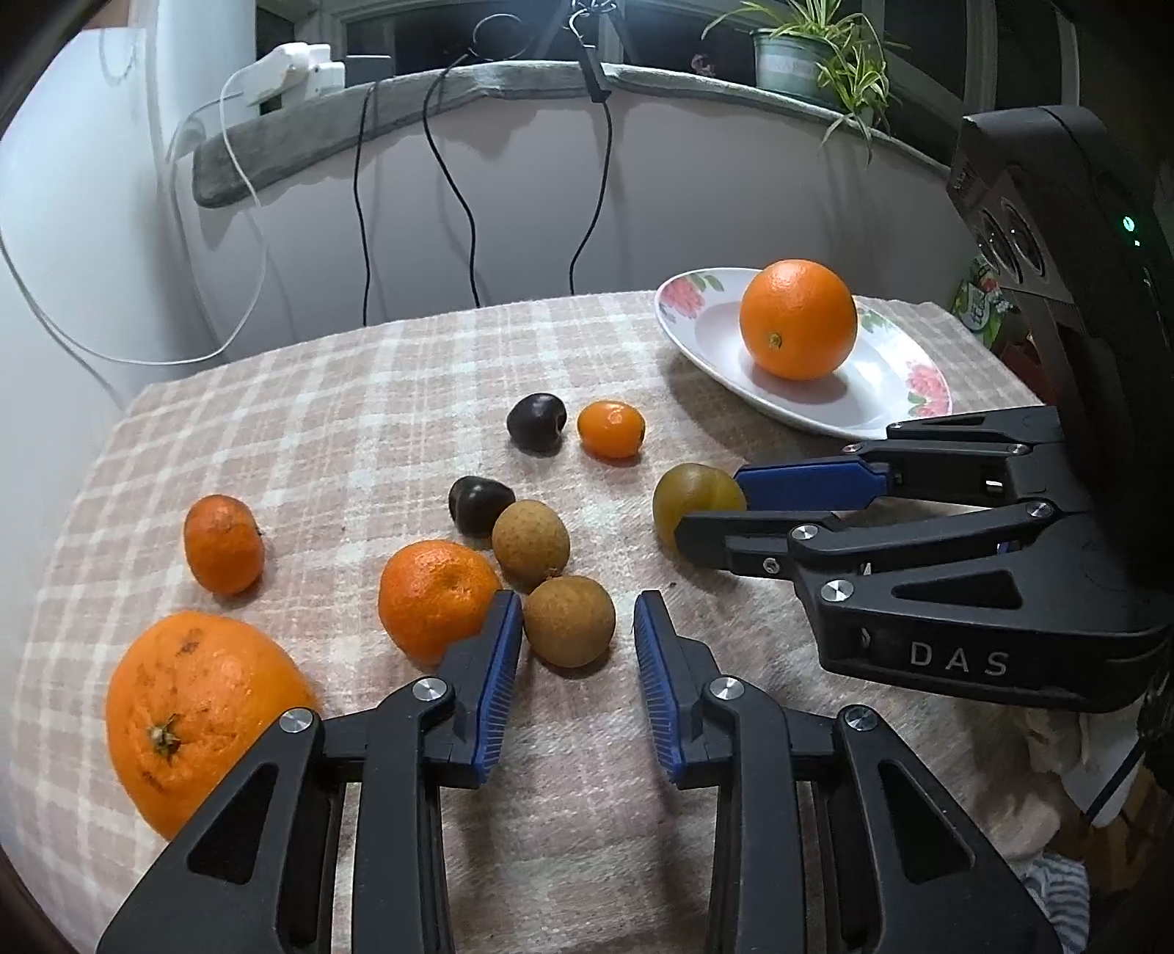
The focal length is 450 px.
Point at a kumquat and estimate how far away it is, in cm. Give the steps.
Pixel: (611, 428)
Edges: (577, 431), (645, 431)
Size in pixels = 645 − 577 = 68 px
Real size ≈ 2.8 cm
Depth = focal length × real size ÷ size in pixels = 450 × 2.8 ÷ 68 = 18.5 cm
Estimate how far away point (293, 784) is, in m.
0.050
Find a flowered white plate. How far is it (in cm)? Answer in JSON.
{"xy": [874, 397], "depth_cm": 21.5}
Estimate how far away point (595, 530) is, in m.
0.165
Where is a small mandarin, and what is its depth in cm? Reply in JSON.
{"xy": [222, 544], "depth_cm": 12.4}
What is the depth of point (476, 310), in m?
0.286
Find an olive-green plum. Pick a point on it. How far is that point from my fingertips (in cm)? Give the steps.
Where the fingertips would meet: pixel (577, 605), depth ≈ 13.1 cm
Olive-green plum: pixel (694, 500), depth ≈ 14.3 cm
Ahead = object depth − fingertip depth = 14.3 − 13.1 = 1.2 cm
Right of the fingertips ≈ 3.8 cm
Down from the fingertips ≈ -3.1 cm
Distance = √(ahead² + right² + down²) = √(1.2² + 3.8² + (-3.1)²) = 5.0 cm
